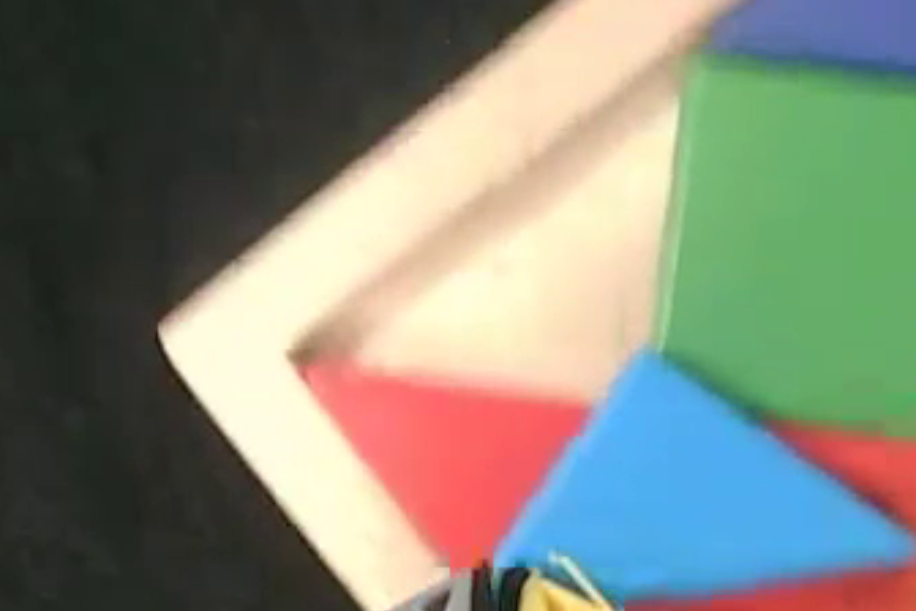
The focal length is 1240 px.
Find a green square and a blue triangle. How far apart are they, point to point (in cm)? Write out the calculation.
Green square: pixel (838, 249), depth: about 13.1 cm
Blue triangle: pixel (696, 497), depth: about 12.8 cm
Gap across the image: about 3.0 cm
Depth gap = 13.1 - 12.8 = 0.3 cm
Total distance = sqrt(gap across the image^2 + depth gap^2) = sqrt(3.0^2 + 0.3^2) = 3.0 cm
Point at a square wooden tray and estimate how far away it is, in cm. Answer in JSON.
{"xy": [233, 361], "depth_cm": 13.5}
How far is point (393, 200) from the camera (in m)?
0.134
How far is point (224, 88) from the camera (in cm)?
13.8
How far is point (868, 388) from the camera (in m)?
0.131
